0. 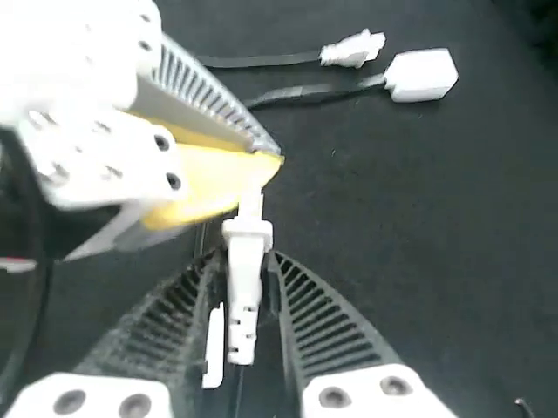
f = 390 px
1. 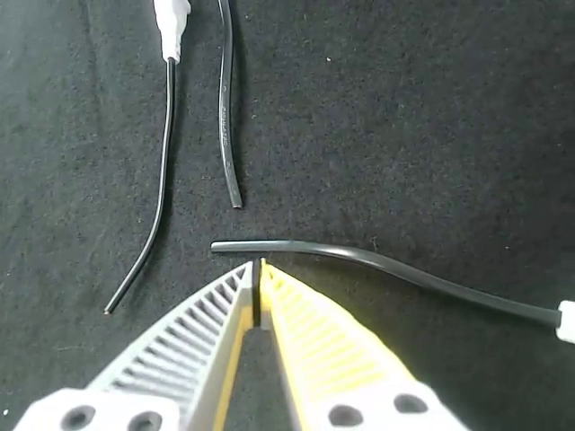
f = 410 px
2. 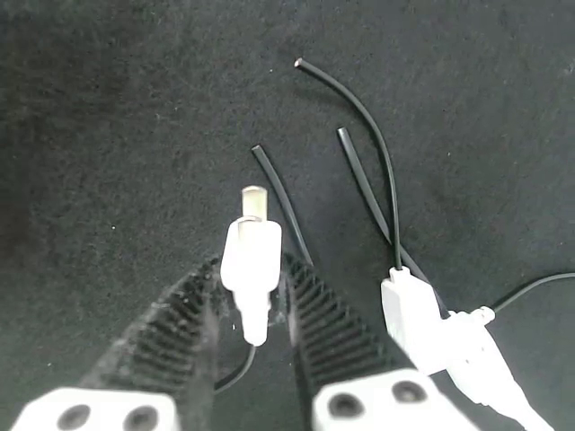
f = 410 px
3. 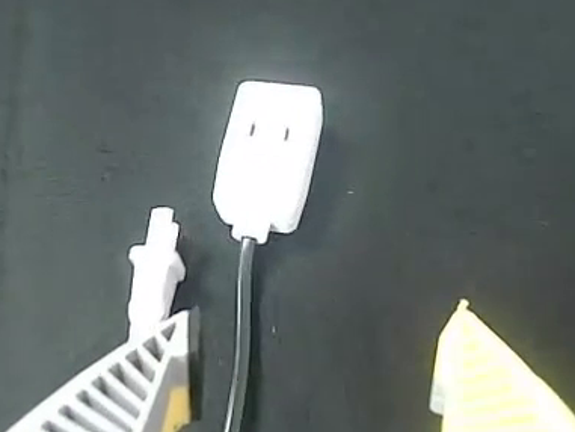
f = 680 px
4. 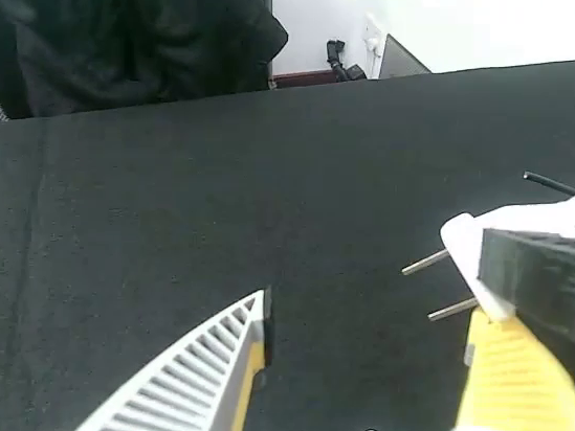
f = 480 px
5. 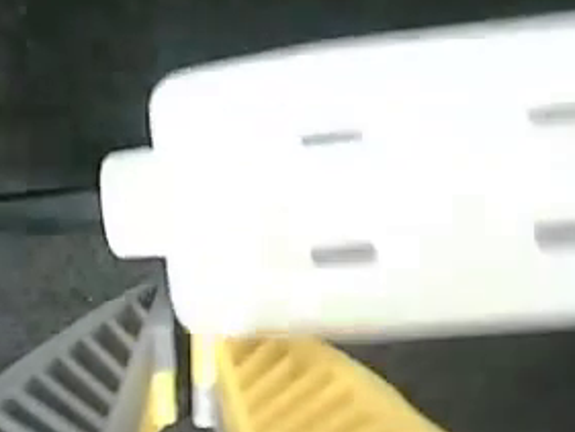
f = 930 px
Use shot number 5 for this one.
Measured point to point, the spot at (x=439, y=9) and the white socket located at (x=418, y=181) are 2.1 centimetres apart.
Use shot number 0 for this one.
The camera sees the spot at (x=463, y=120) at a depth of 33.9 centimetres.
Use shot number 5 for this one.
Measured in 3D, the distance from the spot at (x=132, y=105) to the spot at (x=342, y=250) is 3.2 centimetres.
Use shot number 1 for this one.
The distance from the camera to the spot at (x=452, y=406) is 13.6 centimetres.
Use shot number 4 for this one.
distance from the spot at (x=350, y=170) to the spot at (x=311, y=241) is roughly 9.5 centimetres
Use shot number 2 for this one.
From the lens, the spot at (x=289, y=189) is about 20.5 centimetres away.
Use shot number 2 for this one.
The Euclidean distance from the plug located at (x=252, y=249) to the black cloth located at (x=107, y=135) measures 10.0 centimetres.
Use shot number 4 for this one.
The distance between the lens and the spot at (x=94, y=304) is 30.7 centimetres.
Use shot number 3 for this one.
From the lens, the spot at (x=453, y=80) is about 26.5 centimetres away.
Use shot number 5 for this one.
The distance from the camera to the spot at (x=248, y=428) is 10.2 centimetres.
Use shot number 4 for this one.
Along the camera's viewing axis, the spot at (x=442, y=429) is 25.3 centimetres out.
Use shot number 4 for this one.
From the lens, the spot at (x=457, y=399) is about 26.5 centimetres away.
